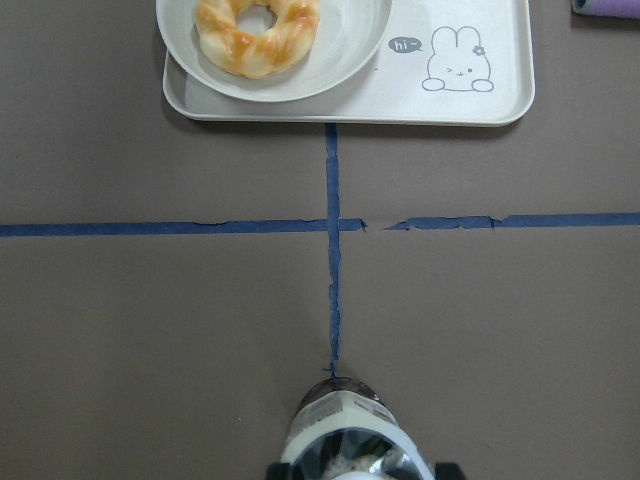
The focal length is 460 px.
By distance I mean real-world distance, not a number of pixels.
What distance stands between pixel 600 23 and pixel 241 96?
320mm

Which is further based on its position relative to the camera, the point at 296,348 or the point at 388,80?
the point at 388,80

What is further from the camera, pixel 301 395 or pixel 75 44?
pixel 75 44

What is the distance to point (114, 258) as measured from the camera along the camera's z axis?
0.369 m

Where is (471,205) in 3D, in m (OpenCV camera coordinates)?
(0.120, -0.026, 0.370)

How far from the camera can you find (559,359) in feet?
1.126

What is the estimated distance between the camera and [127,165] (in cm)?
38.6

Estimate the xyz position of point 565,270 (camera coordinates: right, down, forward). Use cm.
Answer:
(18.9, 2.5, 35.7)

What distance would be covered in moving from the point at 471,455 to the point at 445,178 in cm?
20.9

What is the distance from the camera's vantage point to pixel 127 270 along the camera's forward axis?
0.367 m

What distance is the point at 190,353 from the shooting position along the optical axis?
351 mm

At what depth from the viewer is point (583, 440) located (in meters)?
0.331

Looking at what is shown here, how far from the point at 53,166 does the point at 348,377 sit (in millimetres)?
298

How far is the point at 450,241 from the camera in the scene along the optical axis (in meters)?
0.364

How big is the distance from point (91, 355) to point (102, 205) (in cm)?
11.9

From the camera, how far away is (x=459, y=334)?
1.145 ft

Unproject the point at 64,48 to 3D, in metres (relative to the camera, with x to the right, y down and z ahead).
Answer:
(-0.230, -0.171, 0.413)

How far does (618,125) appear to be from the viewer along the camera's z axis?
0.382 metres

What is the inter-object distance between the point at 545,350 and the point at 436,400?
3.55 inches

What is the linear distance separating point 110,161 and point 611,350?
0.422m
